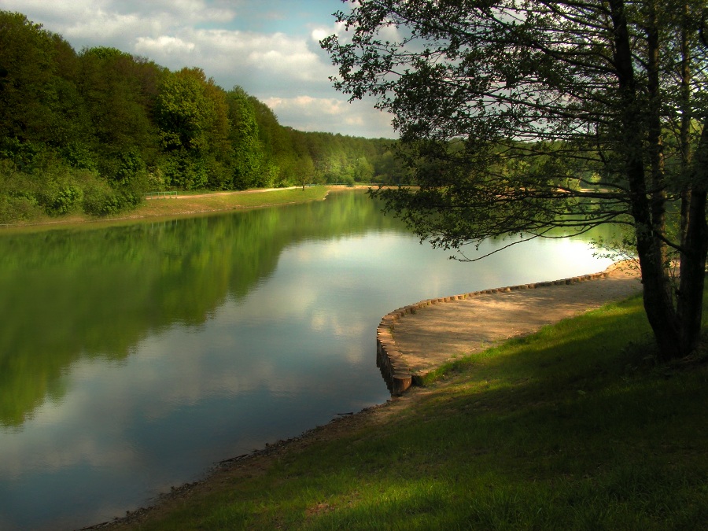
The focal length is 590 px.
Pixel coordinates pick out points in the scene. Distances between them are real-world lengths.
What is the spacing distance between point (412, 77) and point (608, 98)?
197 centimetres

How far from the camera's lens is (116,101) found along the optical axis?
4191 cm

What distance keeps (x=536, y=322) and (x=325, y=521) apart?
914 cm

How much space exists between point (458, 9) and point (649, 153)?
229cm

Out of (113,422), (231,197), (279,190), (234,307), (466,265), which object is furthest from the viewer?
(279,190)

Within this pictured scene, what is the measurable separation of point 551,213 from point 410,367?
407 centimetres

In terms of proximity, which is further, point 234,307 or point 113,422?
point 234,307

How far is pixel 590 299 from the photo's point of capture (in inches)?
574

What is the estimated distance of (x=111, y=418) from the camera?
8641 millimetres

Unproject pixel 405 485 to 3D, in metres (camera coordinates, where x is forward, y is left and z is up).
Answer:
(4.80, -0.42, -1.81)

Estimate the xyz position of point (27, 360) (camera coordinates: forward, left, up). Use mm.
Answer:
(11180, 6224, -1817)

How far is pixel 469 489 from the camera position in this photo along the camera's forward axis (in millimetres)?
4297

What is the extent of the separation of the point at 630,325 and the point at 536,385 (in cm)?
308

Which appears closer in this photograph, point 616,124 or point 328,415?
point 616,124

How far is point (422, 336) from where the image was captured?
455 inches

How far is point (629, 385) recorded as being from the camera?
19.2 feet

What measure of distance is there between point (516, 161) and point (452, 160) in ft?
2.54

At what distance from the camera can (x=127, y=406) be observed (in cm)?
906

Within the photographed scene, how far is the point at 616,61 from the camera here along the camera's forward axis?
5.97 metres

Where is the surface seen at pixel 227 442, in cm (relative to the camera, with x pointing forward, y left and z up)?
(788, 170, -238)

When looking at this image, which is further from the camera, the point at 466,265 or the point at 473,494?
the point at 466,265

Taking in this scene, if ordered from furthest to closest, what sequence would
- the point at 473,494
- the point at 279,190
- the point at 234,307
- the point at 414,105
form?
the point at 279,190 → the point at 234,307 → the point at 414,105 → the point at 473,494

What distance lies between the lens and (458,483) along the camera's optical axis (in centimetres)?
452
